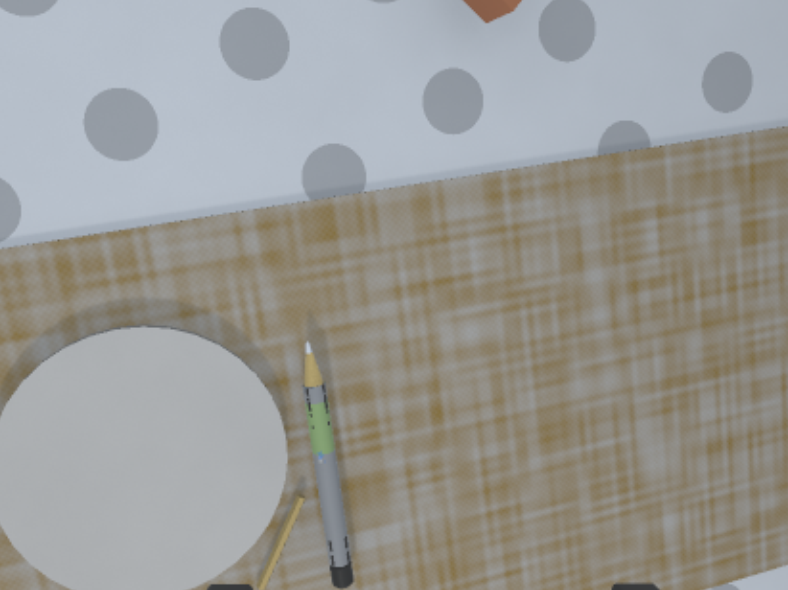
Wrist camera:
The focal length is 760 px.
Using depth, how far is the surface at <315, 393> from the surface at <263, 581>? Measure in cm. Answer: 7.7 cm
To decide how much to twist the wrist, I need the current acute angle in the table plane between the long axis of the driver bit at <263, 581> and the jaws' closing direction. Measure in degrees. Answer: 65°
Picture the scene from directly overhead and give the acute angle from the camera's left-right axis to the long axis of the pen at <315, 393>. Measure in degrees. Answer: 83°
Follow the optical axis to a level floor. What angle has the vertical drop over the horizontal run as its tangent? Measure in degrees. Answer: 71°
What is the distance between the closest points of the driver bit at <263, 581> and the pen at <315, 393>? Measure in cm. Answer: 0.5 cm
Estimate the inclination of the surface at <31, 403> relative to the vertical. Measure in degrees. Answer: 90°
